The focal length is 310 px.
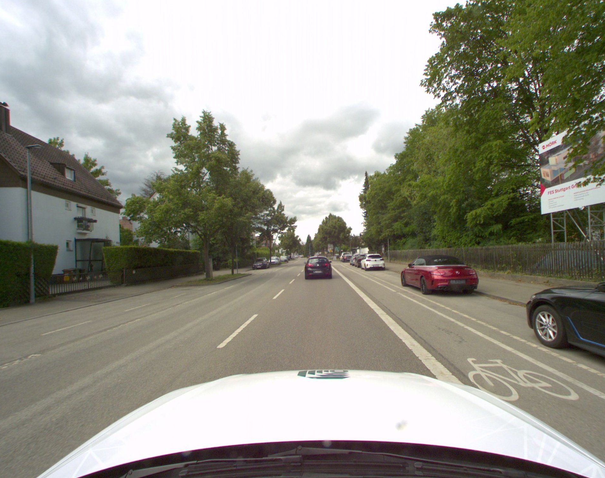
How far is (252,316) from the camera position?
7.92 m

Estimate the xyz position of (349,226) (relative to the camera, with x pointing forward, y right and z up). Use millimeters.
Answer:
(65249, 10137, 2638)

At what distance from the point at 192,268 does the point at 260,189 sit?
1019cm

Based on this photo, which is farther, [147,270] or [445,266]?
[147,270]

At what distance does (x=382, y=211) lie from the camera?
38345 millimetres

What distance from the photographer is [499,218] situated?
58.2 feet

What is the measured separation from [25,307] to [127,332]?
7.88 m

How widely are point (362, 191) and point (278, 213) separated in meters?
20.0

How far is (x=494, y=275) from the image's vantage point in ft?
46.6

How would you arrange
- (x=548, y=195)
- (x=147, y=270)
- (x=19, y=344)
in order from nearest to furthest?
(x=19, y=344) → (x=548, y=195) → (x=147, y=270)

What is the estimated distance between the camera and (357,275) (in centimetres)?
2143

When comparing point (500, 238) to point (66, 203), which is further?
point (66, 203)

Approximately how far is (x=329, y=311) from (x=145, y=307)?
688cm

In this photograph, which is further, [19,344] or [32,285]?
[32,285]

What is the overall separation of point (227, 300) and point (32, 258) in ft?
26.3

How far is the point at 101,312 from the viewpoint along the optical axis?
10377 mm

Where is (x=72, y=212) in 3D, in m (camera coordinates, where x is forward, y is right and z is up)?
(22.31, -15.72, 1.77)

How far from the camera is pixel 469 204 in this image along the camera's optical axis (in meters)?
17.2

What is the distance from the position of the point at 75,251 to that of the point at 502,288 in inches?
1008

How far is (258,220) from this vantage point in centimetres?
5599

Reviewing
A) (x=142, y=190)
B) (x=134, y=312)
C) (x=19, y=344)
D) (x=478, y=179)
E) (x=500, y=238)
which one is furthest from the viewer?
(x=142, y=190)

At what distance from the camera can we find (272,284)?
17.2 m

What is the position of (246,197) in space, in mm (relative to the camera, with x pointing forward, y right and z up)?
(20985, -3666, 2716)
